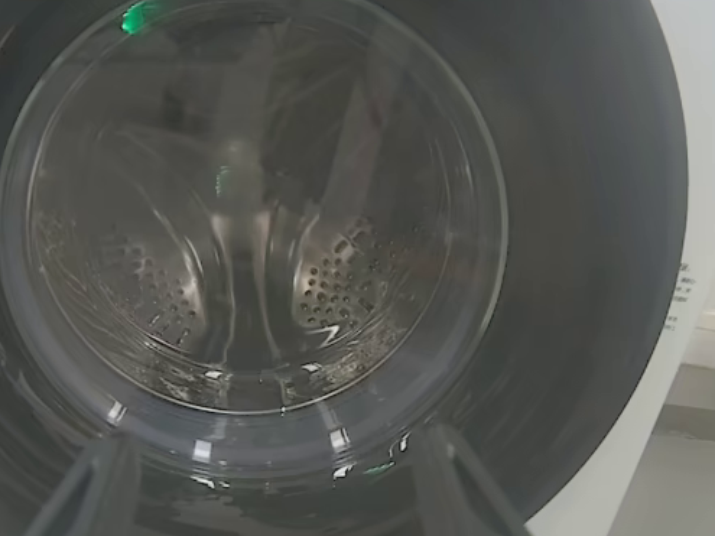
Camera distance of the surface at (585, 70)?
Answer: approx. 39.0 cm
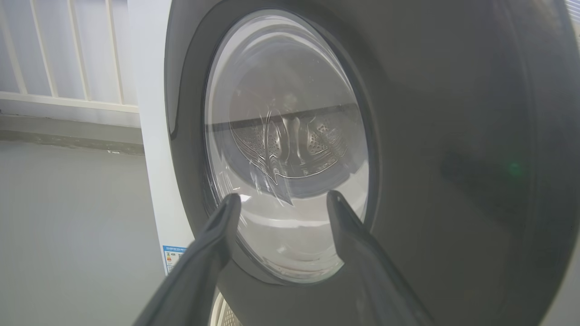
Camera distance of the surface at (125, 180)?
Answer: approx. 100.3 cm
